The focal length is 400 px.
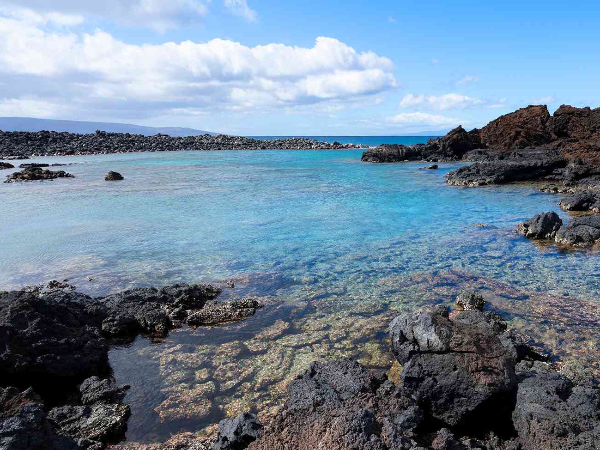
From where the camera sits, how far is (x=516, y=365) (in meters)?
6.79

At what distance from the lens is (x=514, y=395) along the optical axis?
5.67m

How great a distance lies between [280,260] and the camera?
14272mm

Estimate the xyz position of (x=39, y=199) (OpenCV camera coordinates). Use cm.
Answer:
(-1896, -186, 2907)

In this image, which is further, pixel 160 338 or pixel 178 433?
pixel 160 338

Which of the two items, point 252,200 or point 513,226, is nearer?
point 513,226

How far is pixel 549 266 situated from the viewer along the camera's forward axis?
42.1ft

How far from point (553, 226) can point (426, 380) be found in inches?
527

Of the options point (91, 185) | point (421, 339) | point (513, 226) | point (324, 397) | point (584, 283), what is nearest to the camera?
point (324, 397)

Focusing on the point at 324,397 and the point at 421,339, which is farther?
the point at 421,339

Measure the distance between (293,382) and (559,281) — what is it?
9.27 meters

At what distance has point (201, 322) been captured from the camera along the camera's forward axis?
9562mm

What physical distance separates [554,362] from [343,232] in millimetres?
11724

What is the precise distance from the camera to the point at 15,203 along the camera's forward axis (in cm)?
2746

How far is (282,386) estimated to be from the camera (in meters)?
7.10

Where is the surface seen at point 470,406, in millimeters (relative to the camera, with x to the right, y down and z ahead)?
(2384, 2528, 5515)

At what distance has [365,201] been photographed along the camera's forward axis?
27.8m

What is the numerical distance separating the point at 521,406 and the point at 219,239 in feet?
46.1

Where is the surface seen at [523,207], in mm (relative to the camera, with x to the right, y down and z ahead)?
(13316, -1061, 23521)

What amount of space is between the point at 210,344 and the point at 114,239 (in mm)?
11094

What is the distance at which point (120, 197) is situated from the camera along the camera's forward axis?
29.9m

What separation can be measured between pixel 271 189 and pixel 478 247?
21992 millimetres

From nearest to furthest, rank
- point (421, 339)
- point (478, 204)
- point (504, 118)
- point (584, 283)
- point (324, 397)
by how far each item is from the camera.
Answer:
point (324, 397), point (421, 339), point (584, 283), point (478, 204), point (504, 118)
